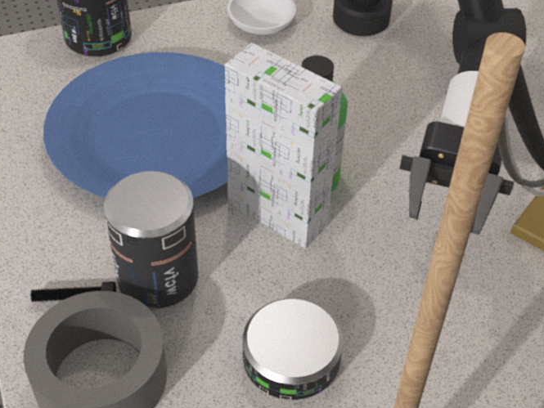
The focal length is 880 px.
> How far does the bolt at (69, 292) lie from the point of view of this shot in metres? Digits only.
0.791
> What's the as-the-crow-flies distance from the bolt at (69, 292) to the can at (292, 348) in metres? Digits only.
0.211
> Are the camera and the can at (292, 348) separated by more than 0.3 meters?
Yes
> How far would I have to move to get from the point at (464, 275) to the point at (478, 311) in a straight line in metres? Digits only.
0.041
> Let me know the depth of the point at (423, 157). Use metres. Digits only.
0.784
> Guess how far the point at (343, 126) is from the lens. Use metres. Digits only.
0.838
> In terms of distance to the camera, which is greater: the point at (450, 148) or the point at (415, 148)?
point at (415, 148)
